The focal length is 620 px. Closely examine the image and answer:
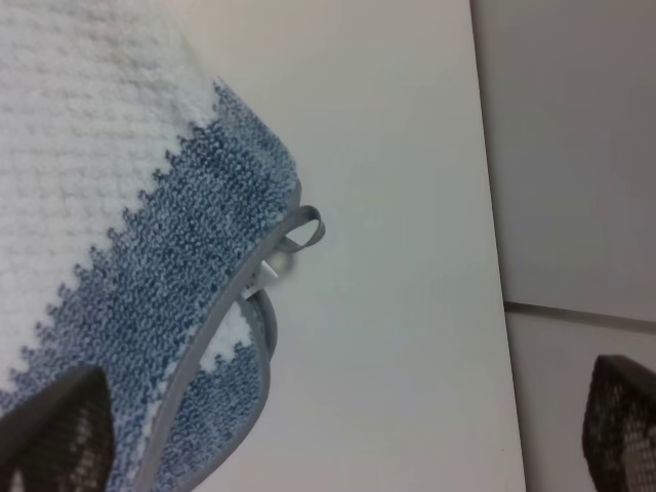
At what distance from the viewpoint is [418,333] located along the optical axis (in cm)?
31.0

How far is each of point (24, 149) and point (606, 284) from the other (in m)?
0.244

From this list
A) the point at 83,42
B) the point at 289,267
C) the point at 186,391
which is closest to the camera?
the point at 83,42

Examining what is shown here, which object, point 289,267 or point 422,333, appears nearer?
point 289,267

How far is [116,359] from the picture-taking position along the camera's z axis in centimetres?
19.5

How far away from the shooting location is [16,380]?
0.175m

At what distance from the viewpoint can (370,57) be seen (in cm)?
28.4

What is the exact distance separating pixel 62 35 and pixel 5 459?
5.79 inches

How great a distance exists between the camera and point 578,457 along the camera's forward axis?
1.098 ft

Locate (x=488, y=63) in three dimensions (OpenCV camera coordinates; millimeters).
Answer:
(80, -94, 320)

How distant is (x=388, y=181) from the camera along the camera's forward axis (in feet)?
0.967

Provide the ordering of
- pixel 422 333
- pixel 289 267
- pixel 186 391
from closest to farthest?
pixel 186 391, pixel 289 267, pixel 422 333

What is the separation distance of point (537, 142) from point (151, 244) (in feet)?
0.640

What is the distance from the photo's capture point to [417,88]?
0.988ft

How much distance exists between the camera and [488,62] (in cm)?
32.0

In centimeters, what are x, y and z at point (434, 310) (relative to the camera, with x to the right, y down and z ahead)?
(5.3, 3.2, 31.6)

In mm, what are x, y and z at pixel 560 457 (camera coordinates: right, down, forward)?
(126, 115, 345)

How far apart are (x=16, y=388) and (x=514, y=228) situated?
24.4cm

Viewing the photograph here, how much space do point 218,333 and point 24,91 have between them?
0.330ft

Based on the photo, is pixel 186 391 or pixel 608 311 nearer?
pixel 186 391

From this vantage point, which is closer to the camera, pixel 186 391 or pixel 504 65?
pixel 186 391

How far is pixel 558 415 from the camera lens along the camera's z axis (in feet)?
1.107

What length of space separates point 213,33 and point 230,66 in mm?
13
